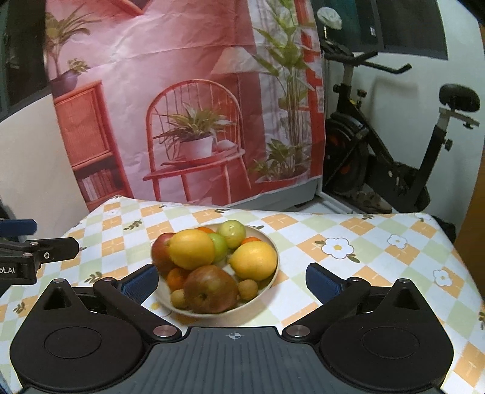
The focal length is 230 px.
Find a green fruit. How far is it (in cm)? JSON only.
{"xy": [233, 230], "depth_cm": 36.0}
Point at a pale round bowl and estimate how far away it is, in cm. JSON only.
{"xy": [162, 293], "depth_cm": 29.7}
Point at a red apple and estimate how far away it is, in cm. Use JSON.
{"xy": [162, 262], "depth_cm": 31.4}
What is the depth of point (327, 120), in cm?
115.5
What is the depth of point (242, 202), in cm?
112.2
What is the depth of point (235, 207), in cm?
111.7
